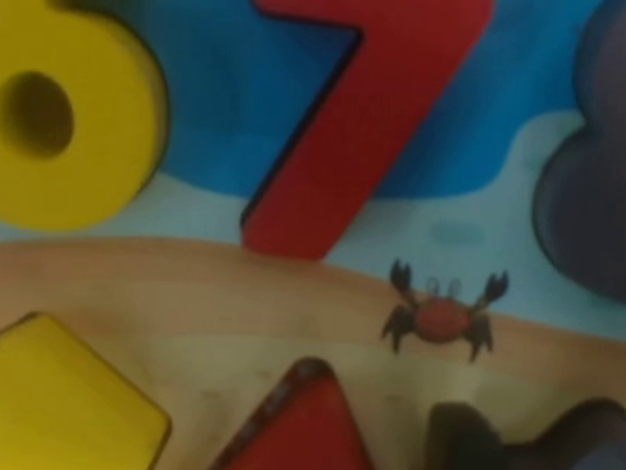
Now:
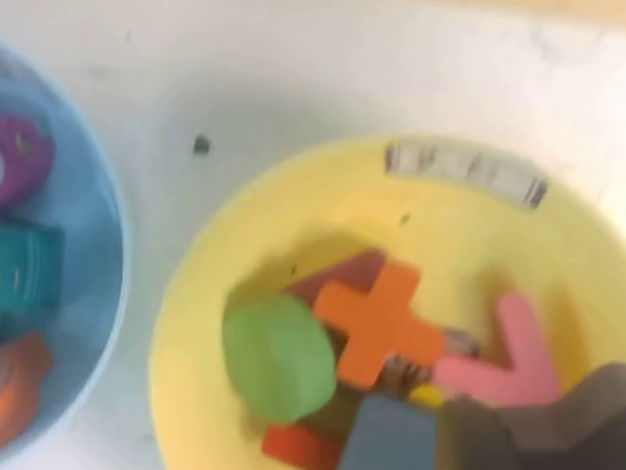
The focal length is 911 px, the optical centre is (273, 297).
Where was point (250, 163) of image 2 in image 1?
out of view
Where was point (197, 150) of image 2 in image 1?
out of view
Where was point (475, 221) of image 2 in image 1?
out of view
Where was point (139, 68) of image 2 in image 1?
out of view
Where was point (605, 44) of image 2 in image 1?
out of view
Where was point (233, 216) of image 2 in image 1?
out of view
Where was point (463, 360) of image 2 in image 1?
out of view
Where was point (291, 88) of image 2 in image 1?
out of view
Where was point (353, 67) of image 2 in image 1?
out of view
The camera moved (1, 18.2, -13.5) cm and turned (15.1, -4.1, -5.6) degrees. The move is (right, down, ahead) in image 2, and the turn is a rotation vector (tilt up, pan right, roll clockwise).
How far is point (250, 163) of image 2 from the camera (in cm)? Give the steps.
In image 1: out of view, so can't triangulate
Depth ≈ 26.4 cm
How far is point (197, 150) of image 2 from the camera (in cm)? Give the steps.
In image 1: out of view, so can't triangulate
Depth ≈ 26.6 cm
